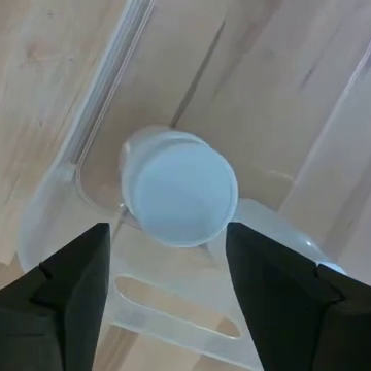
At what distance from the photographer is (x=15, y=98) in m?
0.156

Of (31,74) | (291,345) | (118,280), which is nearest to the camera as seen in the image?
(291,345)

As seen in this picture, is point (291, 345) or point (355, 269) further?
point (355, 269)

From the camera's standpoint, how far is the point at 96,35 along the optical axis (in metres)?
0.159

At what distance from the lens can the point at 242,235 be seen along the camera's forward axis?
99 mm

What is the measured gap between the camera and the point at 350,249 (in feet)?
0.733

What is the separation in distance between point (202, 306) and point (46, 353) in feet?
0.552

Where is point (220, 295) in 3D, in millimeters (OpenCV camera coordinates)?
(21, 67, 209)

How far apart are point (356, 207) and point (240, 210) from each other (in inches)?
2.99

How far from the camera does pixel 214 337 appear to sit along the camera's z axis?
0.706ft

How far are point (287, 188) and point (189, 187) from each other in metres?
0.099

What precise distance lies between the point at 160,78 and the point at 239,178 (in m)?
0.070

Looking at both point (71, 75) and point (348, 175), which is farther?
point (348, 175)

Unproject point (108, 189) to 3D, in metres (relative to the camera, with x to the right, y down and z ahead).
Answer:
(-0.042, 0.002, 0.178)

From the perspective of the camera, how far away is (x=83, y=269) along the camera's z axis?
0.070 m

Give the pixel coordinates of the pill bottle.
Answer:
(177,186)

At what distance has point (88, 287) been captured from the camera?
0.237 ft

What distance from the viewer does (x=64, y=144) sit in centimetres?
16.7
